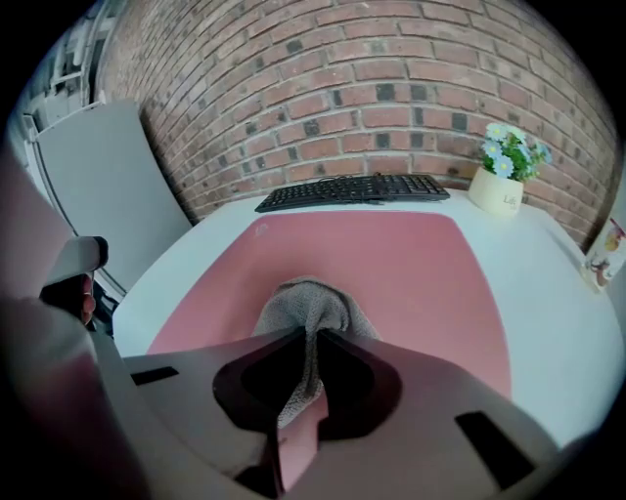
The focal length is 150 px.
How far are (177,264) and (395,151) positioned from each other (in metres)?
0.606

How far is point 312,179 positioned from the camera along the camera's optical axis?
16.59 inches

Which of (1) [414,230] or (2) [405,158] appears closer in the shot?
(1) [414,230]

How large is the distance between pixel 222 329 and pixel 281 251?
0.434 ft

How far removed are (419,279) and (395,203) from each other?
0.602 ft

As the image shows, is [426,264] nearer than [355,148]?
Yes

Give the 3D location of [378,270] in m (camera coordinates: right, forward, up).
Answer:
(0.073, 0.158, -0.018)

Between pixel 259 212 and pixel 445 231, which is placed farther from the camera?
pixel 259 212

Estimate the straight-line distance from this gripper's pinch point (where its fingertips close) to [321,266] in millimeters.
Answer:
86

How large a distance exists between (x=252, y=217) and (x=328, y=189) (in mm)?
202

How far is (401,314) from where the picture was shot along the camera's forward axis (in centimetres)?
11.5

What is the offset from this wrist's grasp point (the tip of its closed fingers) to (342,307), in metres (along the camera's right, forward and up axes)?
(0.029, 0.000, 0.013)

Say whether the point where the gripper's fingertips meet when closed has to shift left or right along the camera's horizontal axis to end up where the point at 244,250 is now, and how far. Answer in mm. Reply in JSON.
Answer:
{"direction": "left", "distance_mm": 116}

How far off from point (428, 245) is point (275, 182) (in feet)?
1.547

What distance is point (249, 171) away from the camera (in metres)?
0.456

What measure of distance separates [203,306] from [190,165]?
709 mm

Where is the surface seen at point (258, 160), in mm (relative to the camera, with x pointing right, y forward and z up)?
(-180, 422, 308)

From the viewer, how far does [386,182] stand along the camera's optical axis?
29.0 centimetres

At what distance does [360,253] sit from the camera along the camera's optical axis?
18.2 centimetres

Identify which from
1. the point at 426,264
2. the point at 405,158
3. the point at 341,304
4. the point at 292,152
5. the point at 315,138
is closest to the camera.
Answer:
the point at 341,304

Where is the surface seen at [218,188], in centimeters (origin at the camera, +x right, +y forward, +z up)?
(-41.4, 55.0, 28.5)

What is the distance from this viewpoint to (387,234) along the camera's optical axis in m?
0.197

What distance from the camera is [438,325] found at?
97 mm

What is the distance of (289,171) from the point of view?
42.4 cm

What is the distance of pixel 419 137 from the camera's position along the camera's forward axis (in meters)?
0.253

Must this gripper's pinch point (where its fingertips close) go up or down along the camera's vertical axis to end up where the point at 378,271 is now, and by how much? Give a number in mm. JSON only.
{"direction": "up", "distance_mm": 33}

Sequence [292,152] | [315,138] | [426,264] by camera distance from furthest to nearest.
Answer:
[292,152], [315,138], [426,264]
